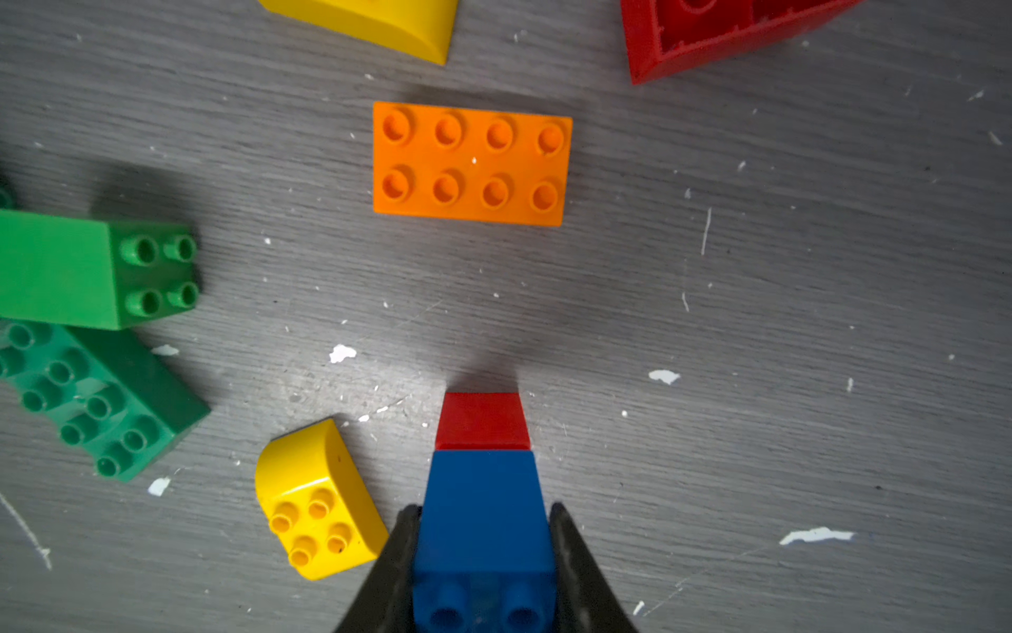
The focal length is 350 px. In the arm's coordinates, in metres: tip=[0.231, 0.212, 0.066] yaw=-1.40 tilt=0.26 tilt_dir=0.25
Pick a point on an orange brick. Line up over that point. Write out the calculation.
Orange brick: pixel (472, 162)
Going straight down, the gripper lands at: (490, 521)
Gap right in the image: about -0.007 m
Gap up in the image: about 0.090 m
Image right, in the arm's axes = (cos(yaw), sin(yaw)) = (cos(-1.40), sin(-1.40)) = (0.170, -0.985)
Image up, in the arm's axes = (-sin(yaw), cos(yaw)) = (0.985, 0.170)
Move = gap right * image right + gap up * image up = -0.007 * (0.170, -0.985) + 0.090 * (0.985, 0.170) = (0.087, 0.022) m
Target = tip + move = (0.231, 0.212) + (0.087, 0.022) = (0.318, 0.234) m
Distance to move = sqrt(0.087^2 + 0.022^2) = 0.090 m
Lined up already (within 0.02 m)? 0.090 >= 0.02, so no
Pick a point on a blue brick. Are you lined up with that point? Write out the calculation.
Blue brick: pixel (485, 543)
Going straight down, the gripper lands at: (490, 521)
Gap right in the image: about -0.001 m
Gap up in the image: about 0.005 m (measured parallel to the ground, though from here the point appears below the landing spot)
Image right, in the arm's axes = (cos(yaw), sin(yaw)) = (cos(-1.40), sin(-1.40)) = (0.170, -0.985)
Image up, in the arm's axes = (-sin(yaw), cos(yaw)) = (0.985, 0.170)
Move = gap right * image right + gap up * image up = -0.001 * (0.170, -0.985) + 0.005 * (0.985, 0.170) = (0.005, 0.002) m
Target = tip + move = (0.231, 0.212) + (0.005, 0.002) = (0.236, 0.214) m
Distance to move = sqrt(0.005^2 + 0.002^2) = 0.005 m
Lined up (within 0.02 m)? 0.005 < 0.02, so yes
